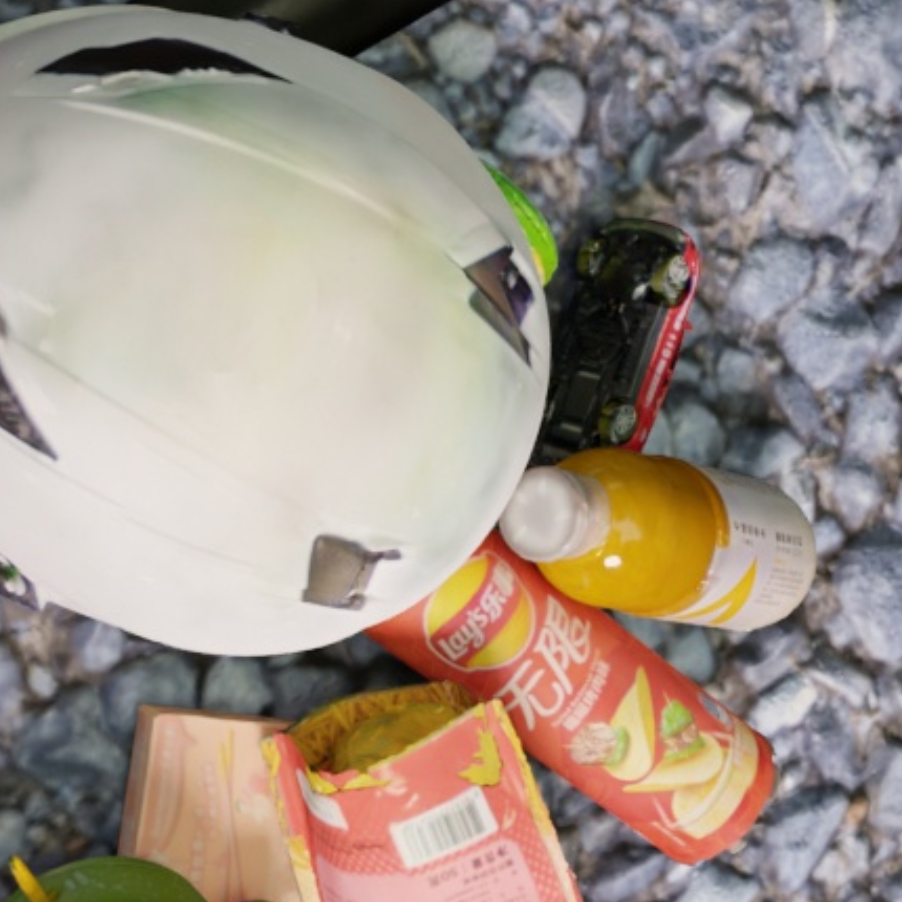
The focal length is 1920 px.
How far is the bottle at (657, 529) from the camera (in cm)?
80.0
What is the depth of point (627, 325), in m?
0.822
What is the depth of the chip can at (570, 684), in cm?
81.4
